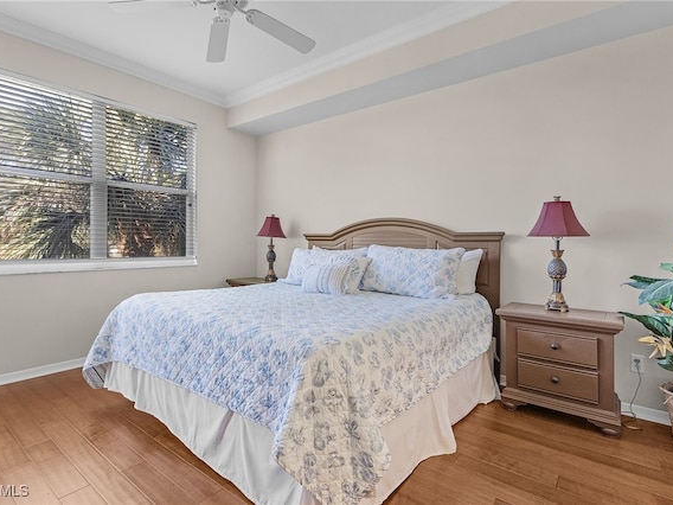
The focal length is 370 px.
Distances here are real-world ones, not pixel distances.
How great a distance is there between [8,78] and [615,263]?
4.61 m

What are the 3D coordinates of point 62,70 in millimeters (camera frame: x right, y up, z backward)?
(-2288, 1516, -3030)

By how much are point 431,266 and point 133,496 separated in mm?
2185

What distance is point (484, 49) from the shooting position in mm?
2562

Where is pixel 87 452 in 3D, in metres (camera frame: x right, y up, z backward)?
(-1.29, -1.03, -1.88)

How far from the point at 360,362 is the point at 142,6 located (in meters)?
2.13

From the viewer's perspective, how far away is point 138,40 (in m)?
2.98

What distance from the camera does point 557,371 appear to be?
2318mm

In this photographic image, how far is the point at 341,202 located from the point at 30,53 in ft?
9.44

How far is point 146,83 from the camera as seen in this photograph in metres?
3.58

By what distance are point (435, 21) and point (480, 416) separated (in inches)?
107

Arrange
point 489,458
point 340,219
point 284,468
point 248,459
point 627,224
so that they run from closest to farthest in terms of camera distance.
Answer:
point 284,468, point 248,459, point 489,458, point 627,224, point 340,219

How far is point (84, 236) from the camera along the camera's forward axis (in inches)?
129

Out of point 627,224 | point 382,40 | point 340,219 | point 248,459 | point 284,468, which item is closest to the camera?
point 284,468

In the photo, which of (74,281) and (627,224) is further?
(74,281)

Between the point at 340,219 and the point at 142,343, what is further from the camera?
the point at 340,219

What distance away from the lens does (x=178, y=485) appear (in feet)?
5.42

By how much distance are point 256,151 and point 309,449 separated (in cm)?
405

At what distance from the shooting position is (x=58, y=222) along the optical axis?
309 centimetres

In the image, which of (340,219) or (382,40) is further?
(340,219)

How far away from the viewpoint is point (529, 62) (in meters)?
2.78

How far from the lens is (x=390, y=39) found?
292cm

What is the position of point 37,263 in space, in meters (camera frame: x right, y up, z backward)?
(-2.46, -0.09, -2.98)
